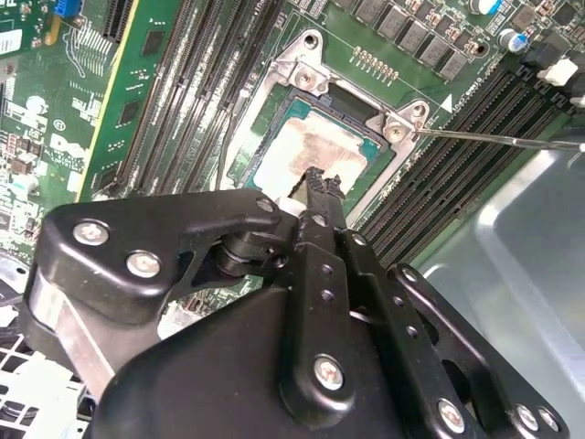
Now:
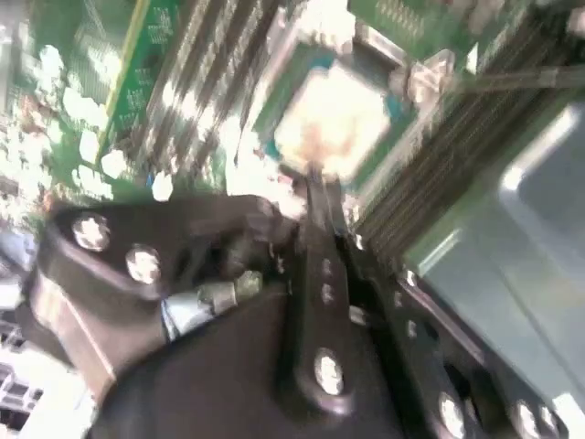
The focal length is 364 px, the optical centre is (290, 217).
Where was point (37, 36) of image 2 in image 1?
[23, 87]
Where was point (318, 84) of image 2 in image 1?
[296, 132]
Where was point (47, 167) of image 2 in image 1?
[37, 205]
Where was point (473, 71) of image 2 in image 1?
[448, 118]
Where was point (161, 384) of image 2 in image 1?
on the gripper
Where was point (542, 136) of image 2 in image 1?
[515, 179]
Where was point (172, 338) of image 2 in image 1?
on the gripper
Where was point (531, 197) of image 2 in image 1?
[505, 233]
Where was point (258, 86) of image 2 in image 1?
[238, 132]
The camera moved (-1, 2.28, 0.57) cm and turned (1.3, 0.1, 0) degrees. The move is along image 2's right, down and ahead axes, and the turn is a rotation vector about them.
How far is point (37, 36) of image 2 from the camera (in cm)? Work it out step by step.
Same point in image 1: (23, 87)
Lens distortion: small
With the camera's turn undone = (23, 87) rotated by (-1.3, -0.1, 0) degrees = (24, 96)
Shift in y = 96 - 36 = 60 px
Pixels from centre = 96 - 217 = -121 px
Depth = (focal length * move down - pixels from centre * move ahead) / shift = (364 * 2.28 - (-121) * 0.57) / 60 = (829.92 - (-68.97)) / 60 = 898.89 / 60 = 15.0 cm
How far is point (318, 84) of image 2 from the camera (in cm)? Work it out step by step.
Same point in image 1: (296, 132)
Lens distortion: small
With the camera's turn undone = (296, 132) rotated by (-1.3, -0.1, 0) degrees = (295, 141)
Shift in y = 141 - 84 = 57 px
Pixels from centre = 141 - 217 = -76 px
Depth = (focal length * move down - pixels from centre * move ahead) / shift = (364 * 2.28 - (-76) * 0.57) / 57 = (829.92 - (-43.32)) / 57 = 873.24 / 57 = 15.3 cm
